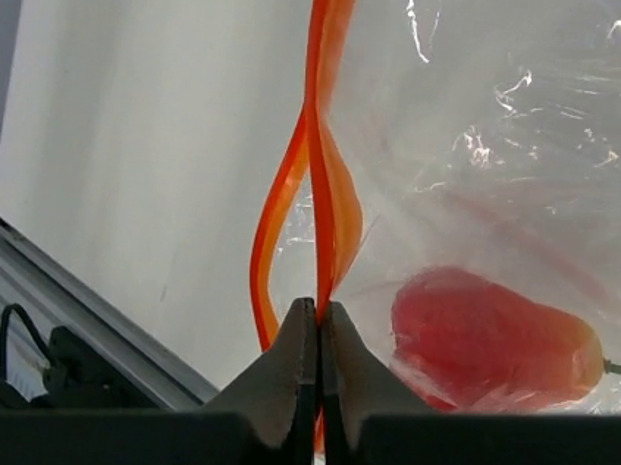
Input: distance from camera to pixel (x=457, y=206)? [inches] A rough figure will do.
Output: Approx. 13 inches
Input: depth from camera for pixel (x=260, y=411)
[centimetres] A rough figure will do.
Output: Approx. 8 centimetres
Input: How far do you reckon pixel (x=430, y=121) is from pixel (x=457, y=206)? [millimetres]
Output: Approx. 52 millimetres
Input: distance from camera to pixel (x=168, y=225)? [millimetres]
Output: Approx. 462 millimetres
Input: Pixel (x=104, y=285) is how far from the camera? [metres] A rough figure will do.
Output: Approx. 0.52 metres
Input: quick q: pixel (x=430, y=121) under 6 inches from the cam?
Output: No
